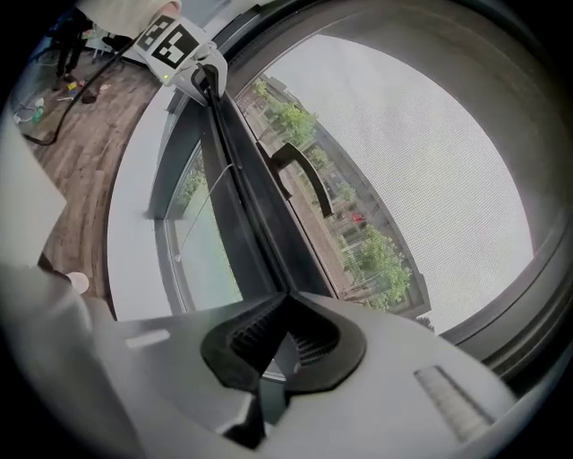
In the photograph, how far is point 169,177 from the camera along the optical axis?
53.1 cm

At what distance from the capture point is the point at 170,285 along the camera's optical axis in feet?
1.98

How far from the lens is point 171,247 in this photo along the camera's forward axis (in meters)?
0.69

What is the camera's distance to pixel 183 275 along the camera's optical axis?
652mm

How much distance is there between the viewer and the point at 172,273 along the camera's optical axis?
64.4cm

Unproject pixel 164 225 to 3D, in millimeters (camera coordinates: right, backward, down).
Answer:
(-858, -743, -5)

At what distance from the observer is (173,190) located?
0.61 meters

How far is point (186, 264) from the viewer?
658mm

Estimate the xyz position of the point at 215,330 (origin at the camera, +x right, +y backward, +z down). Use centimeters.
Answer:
(-3.3, -4.7, 4.7)

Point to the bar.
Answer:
[246,198]

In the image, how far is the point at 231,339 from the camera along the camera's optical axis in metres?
0.05
